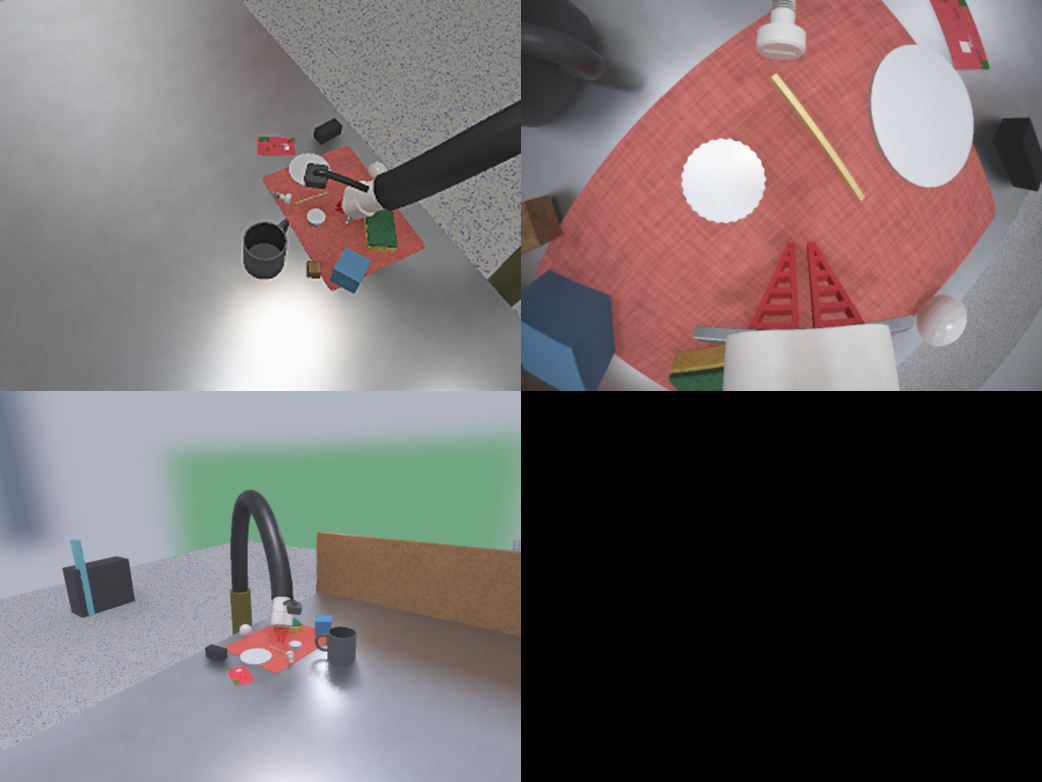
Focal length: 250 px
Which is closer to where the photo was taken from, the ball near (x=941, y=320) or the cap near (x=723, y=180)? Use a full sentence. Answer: Of the cap near (x=723, y=180) and the ball near (x=941, y=320), the one nearer the lens is the cap.
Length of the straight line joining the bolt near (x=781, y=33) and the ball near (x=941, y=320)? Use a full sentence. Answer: Going straight from the bolt near (x=781, y=33) to the ball near (x=941, y=320) covers 188mm.
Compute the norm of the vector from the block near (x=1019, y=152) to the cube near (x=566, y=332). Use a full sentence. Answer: The straight-line distance between the block near (x=1019, y=152) and the cube near (x=566, y=332) is 308mm.
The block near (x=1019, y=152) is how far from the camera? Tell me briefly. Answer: The block near (x=1019, y=152) sits 127mm from the camera.
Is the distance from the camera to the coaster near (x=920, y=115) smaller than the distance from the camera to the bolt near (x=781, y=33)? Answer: No
